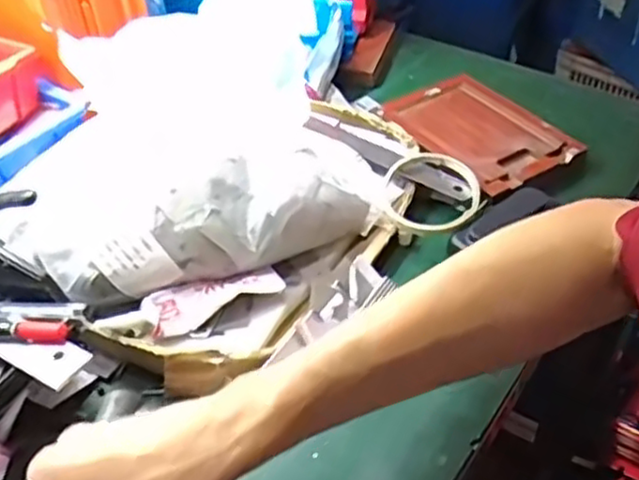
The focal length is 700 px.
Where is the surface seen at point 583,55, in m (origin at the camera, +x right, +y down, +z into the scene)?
(0.616, -0.430, 1.607)

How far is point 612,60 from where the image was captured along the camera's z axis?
5.087 feet

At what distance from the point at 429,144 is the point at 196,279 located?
10.32 inches

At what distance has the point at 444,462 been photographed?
420 millimetres

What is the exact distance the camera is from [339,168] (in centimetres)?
56.5

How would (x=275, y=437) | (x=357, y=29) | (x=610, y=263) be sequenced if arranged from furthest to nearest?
(x=357, y=29), (x=610, y=263), (x=275, y=437)

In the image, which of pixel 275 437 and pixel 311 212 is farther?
pixel 311 212

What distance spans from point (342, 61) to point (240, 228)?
306 millimetres

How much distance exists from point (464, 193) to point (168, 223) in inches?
9.62

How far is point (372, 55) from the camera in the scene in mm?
760

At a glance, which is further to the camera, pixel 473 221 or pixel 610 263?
pixel 473 221

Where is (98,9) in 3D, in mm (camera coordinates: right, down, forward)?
(-178, -187, 612)

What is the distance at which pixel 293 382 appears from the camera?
32.3 cm

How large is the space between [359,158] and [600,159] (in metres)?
0.224

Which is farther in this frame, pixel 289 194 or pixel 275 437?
pixel 289 194

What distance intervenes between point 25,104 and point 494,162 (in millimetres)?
390

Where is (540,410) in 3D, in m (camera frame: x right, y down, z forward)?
(0.360, 0.279, 1.106)

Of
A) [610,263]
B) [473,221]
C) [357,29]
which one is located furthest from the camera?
[357,29]

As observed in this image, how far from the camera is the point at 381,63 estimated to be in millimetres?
768

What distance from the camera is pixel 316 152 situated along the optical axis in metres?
0.563

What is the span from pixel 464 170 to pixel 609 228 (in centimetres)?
23.9

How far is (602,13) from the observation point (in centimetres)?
151.8

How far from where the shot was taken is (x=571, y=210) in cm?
39.0
